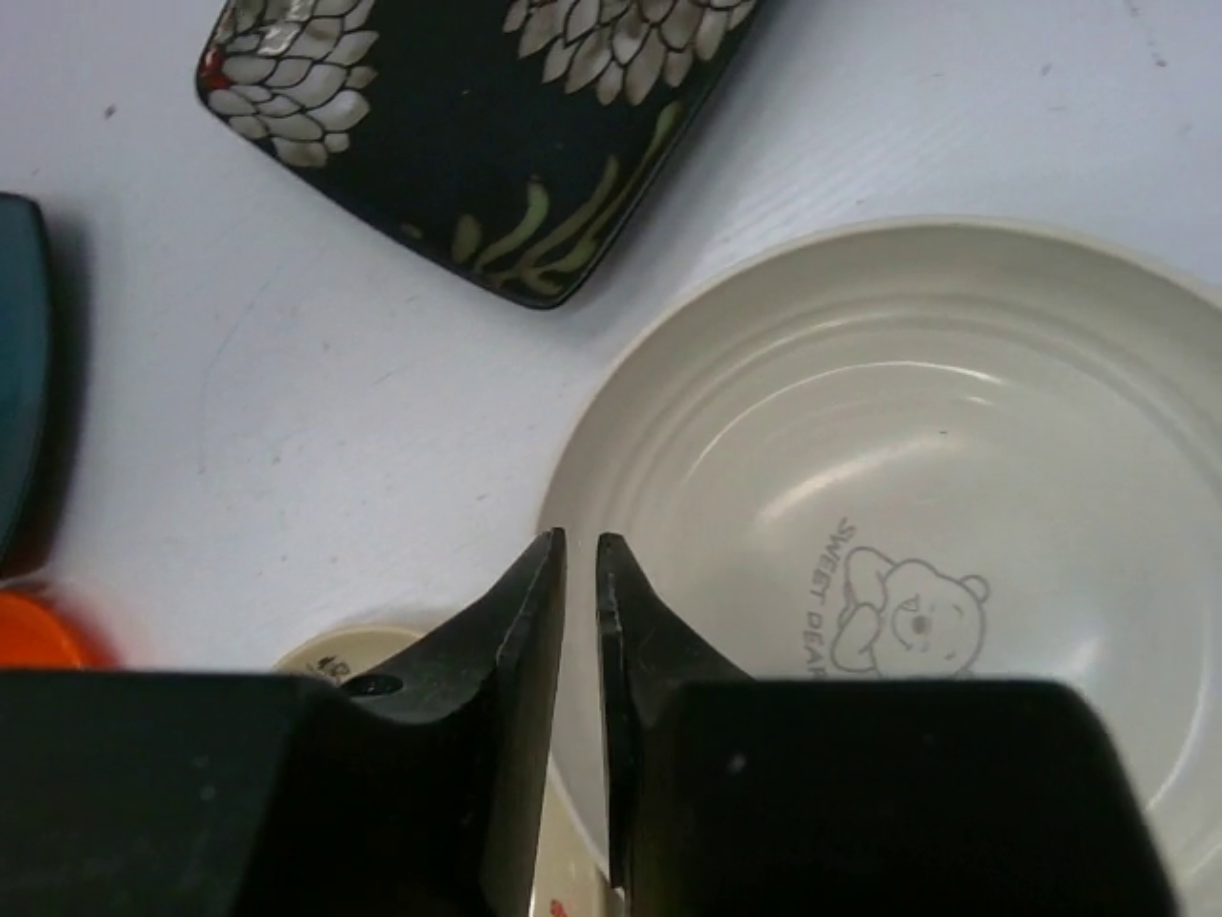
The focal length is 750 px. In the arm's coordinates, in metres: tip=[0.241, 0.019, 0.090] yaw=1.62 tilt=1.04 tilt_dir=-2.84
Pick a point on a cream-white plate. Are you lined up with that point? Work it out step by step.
Cream-white plate: pixel (917, 440)
Where the gripper would land if lowered vertically: (691, 551)
Gap right in the picture ≈ 0.062 m
Gap up in the picture ≈ 0.030 m
Picture right, in the arm's axes = (cos(yaw), sin(yaw)) = (cos(1.62), sin(1.62)) = (-0.049, 0.999)
Picture up, in the arm's axes = (-sin(yaw), cos(yaw)) = (-0.999, -0.049)
Move = gap right × picture right + gap up × picture up = 0.062 × (-0.049, 0.999) + 0.030 × (-0.999, -0.049) = (-0.033, 0.060) m
Target = tip + move = (0.241, 0.019) + (-0.033, 0.060) = (0.208, 0.079) m
Distance to move = √((-0.033)² + 0.060²) = 0.068 m
Lined up (within 0.02 m)? 0.068 ≥ 0.02, so no
